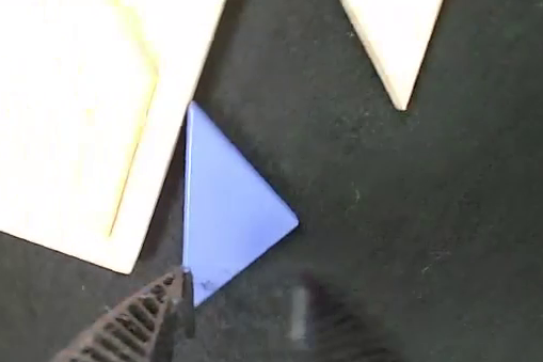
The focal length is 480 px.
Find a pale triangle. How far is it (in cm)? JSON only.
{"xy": [392, 6], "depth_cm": 13.1}
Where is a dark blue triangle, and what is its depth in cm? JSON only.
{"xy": [237, 218], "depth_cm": 15.1}
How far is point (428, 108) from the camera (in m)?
0.143
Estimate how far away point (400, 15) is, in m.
0.132
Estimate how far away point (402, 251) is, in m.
0.156
